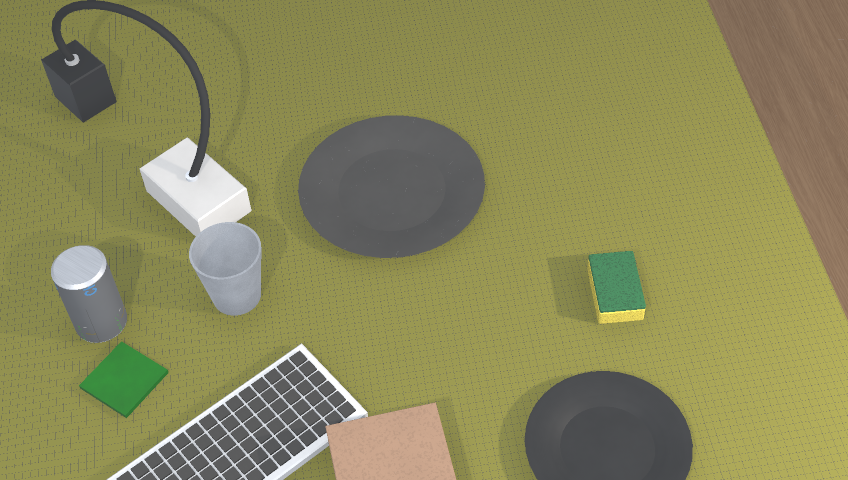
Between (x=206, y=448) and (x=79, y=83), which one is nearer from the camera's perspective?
(x=206, y=448)

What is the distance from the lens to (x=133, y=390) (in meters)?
1.54

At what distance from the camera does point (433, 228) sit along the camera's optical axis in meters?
1.67

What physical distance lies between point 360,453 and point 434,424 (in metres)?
0.09

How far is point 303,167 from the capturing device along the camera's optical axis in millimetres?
1738

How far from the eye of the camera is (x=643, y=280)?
5.316 ft

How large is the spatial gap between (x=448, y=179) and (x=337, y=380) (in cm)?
34.2

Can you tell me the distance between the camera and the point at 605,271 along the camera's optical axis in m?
1.59

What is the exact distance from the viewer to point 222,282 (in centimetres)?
153.2

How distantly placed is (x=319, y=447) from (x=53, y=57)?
718 millimetres

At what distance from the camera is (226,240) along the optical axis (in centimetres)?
159.7

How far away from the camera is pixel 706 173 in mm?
1726

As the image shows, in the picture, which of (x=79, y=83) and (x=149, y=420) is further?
(x=79, y=83)

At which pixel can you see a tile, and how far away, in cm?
[123,379], 154.8 cm

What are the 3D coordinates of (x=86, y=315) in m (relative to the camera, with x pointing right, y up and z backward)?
(-0.409, -0.091, -1.539)

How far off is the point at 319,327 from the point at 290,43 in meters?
0.52

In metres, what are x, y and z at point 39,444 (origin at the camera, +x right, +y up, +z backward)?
(-0.456, -0.242, -1.505)

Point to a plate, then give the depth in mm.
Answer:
[607, 431], 1484 mm

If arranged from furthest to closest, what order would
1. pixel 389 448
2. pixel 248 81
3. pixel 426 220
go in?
pixel 248 81 → pixel 426 220 → pixel 389 448
